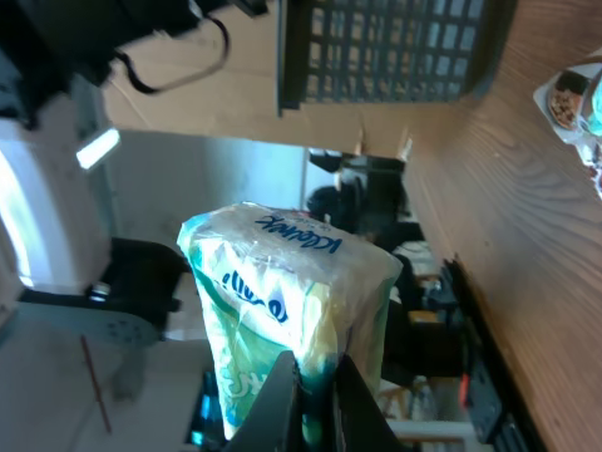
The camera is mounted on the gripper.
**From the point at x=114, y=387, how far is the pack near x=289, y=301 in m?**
5.362

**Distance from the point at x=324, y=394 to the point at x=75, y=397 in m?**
4.809

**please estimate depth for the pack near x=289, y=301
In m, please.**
0.090

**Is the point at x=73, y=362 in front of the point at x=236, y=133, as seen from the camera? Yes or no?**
No.

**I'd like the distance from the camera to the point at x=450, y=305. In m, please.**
0.523

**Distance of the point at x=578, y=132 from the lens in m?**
0.279

